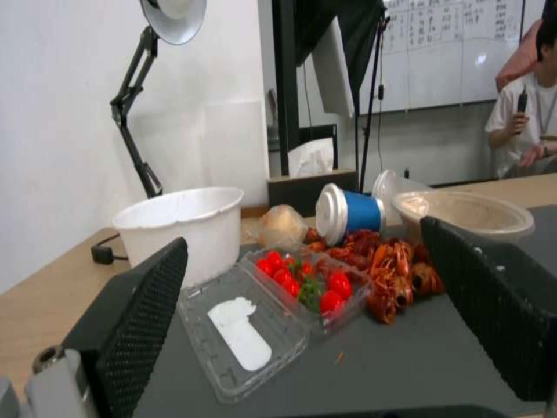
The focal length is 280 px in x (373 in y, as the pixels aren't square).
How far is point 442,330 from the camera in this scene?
30.5cm

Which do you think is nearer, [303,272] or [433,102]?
[303,272]

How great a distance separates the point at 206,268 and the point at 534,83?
2223 millimetres

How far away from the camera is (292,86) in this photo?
909 mm

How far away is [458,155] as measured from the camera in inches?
119.64

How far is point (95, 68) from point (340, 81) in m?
0.94

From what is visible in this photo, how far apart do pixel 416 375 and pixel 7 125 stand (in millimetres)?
997

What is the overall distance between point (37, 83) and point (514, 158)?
2455mm

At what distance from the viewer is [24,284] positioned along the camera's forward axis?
515mm

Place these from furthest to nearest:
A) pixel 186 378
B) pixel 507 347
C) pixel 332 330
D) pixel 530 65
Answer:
pixel 530 65 → pixel 332 330 → pixel 186 378 → pixel 507 347

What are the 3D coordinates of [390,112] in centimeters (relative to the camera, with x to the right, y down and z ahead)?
(97.8, -70.2, 256.3)

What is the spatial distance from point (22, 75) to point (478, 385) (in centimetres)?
101.5

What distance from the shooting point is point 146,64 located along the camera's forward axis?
21.44 inches

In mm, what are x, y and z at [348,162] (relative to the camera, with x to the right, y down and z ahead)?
(677, -408, 2899)

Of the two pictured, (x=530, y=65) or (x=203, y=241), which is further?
(x=530, y=65)

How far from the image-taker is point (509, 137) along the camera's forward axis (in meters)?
1.84

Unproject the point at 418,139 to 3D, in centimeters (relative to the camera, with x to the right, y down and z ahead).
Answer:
(143.4, -60.0, 297.4)

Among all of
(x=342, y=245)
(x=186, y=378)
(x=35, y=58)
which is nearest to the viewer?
(x=186, y=378)

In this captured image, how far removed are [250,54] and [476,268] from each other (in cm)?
73.4

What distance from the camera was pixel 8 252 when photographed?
0.78m

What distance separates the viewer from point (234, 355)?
0.30 meters

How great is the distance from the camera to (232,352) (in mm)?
305
